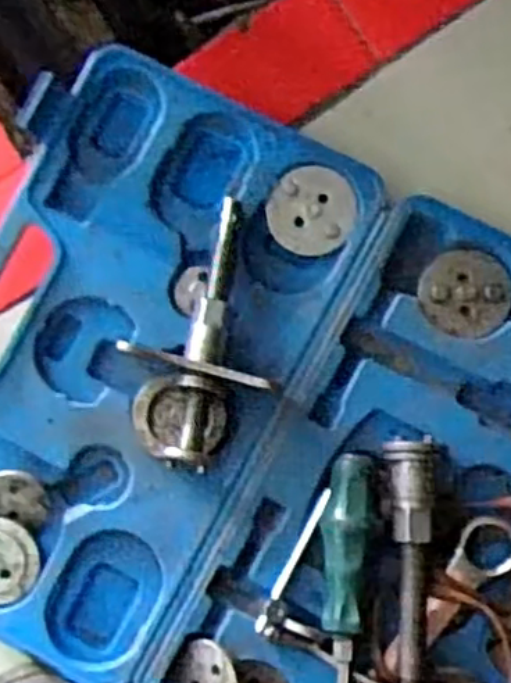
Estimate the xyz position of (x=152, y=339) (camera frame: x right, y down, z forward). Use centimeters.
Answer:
(-6.2, -0.1, 53.2)

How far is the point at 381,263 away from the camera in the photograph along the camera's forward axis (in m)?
0.537

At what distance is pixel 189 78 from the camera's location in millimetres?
573

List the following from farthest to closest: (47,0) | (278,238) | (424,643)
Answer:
(47,0)
(278,238)
(424,643)

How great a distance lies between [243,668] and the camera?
50.2 centimetres

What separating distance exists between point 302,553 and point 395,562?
51 millimetres

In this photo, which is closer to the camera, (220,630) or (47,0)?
(220,630)

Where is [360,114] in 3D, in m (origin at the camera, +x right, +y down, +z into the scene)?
(0.065, -0.142, 0.580)

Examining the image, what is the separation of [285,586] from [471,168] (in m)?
0.279

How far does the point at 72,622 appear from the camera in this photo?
510mm

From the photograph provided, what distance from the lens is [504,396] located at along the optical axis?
0.526 meters

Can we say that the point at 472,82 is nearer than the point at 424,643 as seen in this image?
No

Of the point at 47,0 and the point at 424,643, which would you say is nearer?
the point at 424,643

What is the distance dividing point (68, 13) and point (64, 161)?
425mm

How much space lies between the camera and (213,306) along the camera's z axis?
0.502 metres

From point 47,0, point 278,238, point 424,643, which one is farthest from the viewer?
point 47,0

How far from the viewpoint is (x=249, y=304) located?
0.532 m

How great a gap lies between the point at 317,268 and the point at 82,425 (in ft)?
0.549

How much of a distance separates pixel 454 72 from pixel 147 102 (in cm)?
18.8

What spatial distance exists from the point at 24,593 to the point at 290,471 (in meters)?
0.171

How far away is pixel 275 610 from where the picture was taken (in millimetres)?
493

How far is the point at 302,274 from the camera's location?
0.539 meters

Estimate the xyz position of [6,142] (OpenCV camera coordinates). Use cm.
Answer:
(-15.8, -12.6, 56.8)
